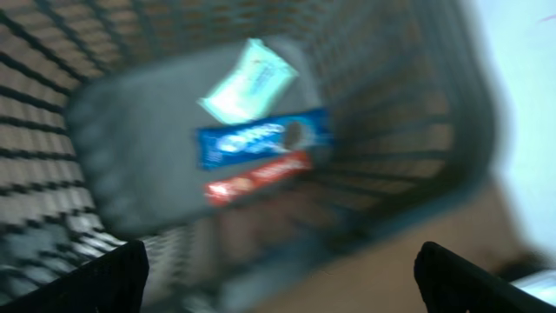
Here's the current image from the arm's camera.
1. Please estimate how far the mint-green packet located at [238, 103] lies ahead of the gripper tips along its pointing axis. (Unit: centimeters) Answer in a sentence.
Depth-wise, along the approach, the mint-green packet located at [238, 103] lies in front of the fingers by 33.4 centimeters.
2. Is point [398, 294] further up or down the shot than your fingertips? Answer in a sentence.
In the shot, point [398, 294] appears further down.
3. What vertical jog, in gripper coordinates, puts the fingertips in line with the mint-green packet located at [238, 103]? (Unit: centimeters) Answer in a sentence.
In the end effector's frame, the vertical correction needed to align with the mint-green packet located at [238, 103] is 3.9 centimeters down.
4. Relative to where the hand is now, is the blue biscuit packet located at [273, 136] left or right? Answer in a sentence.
For alignment with the blue biscuit packet located at [273, 136], the direction of travel is left.
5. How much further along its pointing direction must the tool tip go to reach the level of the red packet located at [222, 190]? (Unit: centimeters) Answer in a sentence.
The red packet located at [222, 190] lies ahead of the gripper tips, along the gripper axis, by 27.4 centimeters.
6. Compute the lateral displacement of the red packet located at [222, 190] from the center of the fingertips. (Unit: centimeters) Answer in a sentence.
To line the gripper up with the red packet located at [222, 190], it needs to move 8.3 centimeters left.
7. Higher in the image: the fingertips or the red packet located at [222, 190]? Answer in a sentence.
In the image, the red packet located at [222, 190] appears higher than the fingertips.
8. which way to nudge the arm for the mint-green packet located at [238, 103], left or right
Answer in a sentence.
Compared with the jaws, the mint-green packet located at [238, 103] is off to the left.
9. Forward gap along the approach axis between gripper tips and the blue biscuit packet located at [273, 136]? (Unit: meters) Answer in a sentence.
To be level with the blue biscuit packet located at [273, 136], the gripper must still advance 0.316 meters.
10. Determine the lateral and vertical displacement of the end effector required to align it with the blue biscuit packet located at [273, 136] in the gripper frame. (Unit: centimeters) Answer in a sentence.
In the gripper's frame, pointing the fingers straight at the blue biscuit packet located at [273, 136] calls for a shift of 1.0 centimeters left and 8.4 centimeters down.
